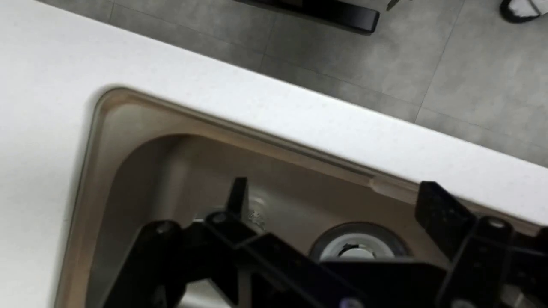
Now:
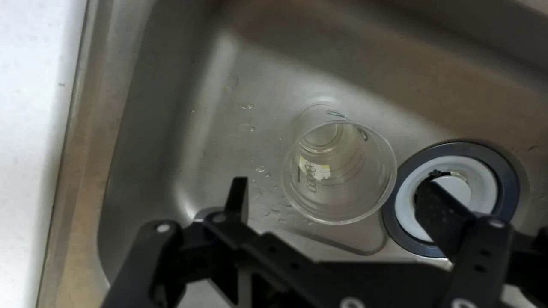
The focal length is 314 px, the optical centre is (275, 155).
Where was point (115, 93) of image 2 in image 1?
[96, 220]
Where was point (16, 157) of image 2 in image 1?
[41, 260]
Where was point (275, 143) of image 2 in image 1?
hidden
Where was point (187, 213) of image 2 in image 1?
hidden
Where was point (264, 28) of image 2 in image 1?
[204, 156]
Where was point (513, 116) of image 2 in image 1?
[385, 204]
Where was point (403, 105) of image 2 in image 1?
[306, 200]
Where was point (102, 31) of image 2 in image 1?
[89, 192]
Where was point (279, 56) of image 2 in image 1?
[216, 173]
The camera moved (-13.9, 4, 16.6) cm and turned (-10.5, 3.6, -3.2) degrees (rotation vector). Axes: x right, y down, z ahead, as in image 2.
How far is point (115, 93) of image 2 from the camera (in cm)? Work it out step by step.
Same point in image 1: (96, 220)
Lens distortion: small
Without the rotation = (96, 220) rotated by (10.5, -3.6, 3.2) degrees = (71, 152)
Parallax in y = 152 - 93 = 59 px
Pixels from centre = 152 - 155 = -3 px
Depth = (focal length × move down - pixels from centre × move ahead) / parallax = (314 × 4 - (-3) × 16.6) / 59 = (1256 - (-49.8)) / 59 = 1305.8 / 59 = 22.1 cm
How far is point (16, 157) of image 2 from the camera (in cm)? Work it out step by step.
Same point in image 1: (41, 260)
Lens distortion: small
Without the rotation = (41, 260) rotated by (10.5, -3.6, 3.2) degrees = (15, 189)
Parallax in y = 189 - 157 = 32 px
Pixels from centre = 189 - 155 = 34 px
Depth = (focal length × move down - pixels from centre × move ahead) / parallax = (314 × 4 - 34 × 16.6) / 32 = (1256 - 564.4) / 32 = 691.6 / 32 = 21.6 cm
